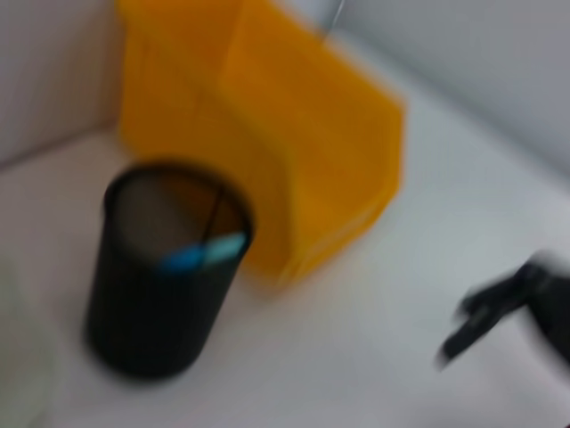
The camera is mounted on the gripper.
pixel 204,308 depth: 0.301 m
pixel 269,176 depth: 0.359 m
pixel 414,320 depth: 0.437 m
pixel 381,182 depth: 0.447 m
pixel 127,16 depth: 0.387 m
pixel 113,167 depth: 0.439 m
